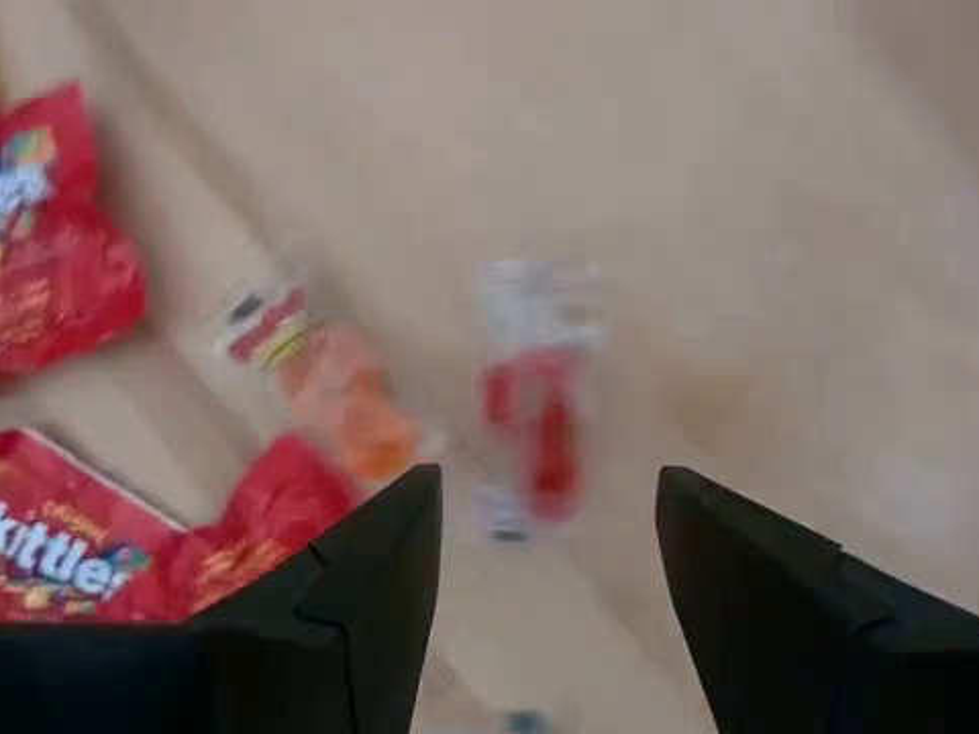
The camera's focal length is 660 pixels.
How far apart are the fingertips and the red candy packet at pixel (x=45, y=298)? Estimated at 15 centimeters.
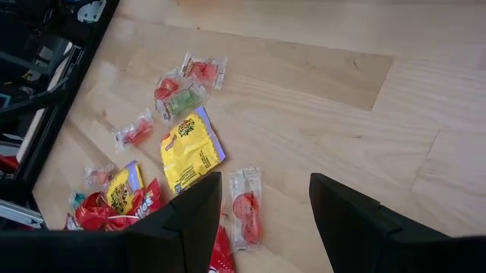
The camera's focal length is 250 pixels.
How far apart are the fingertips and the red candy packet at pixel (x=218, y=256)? Estimated at 15 centimeters.
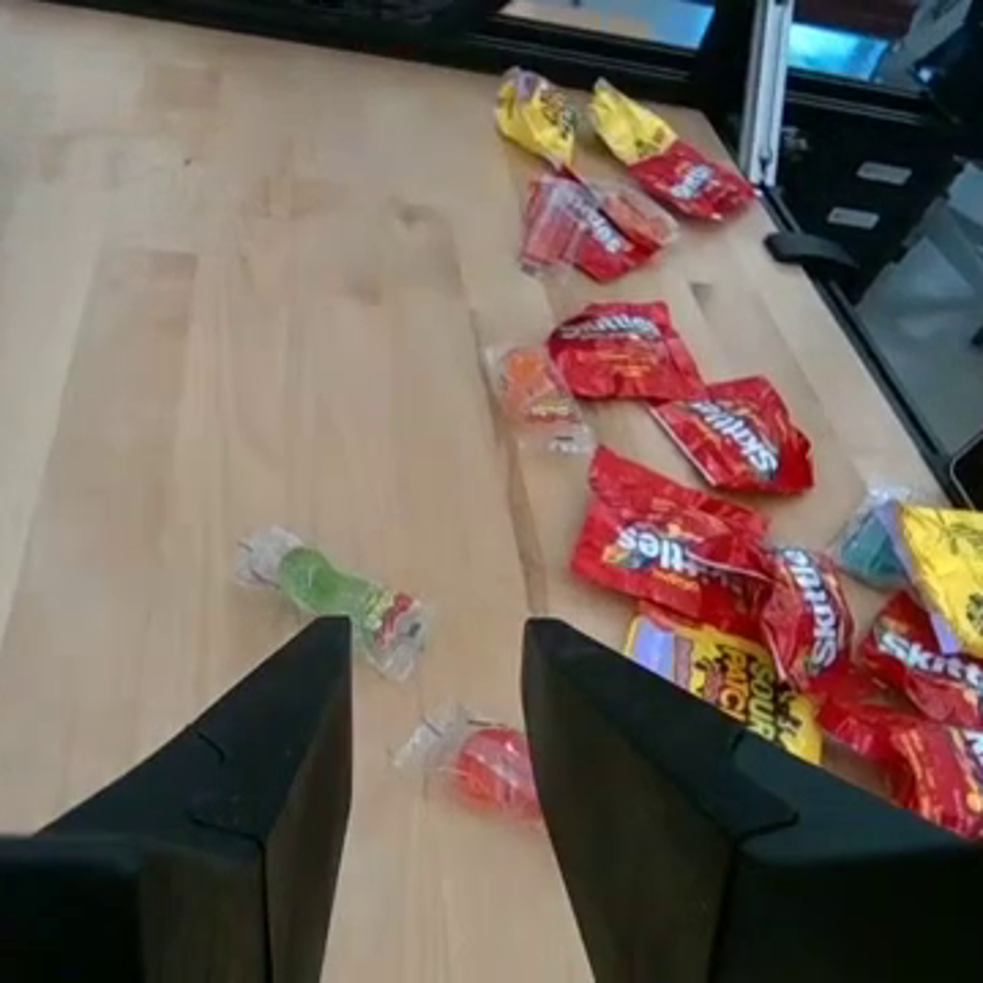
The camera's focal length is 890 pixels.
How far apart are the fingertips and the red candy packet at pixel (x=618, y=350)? Estimated at 36 centimeters.
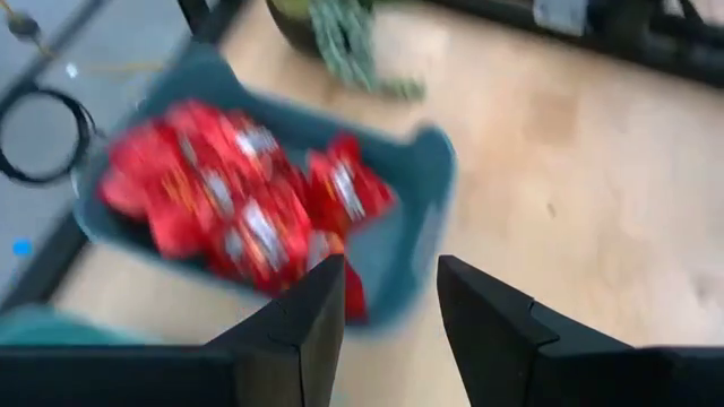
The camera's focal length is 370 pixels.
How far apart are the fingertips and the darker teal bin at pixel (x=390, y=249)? Estimated at 17 centimeters.
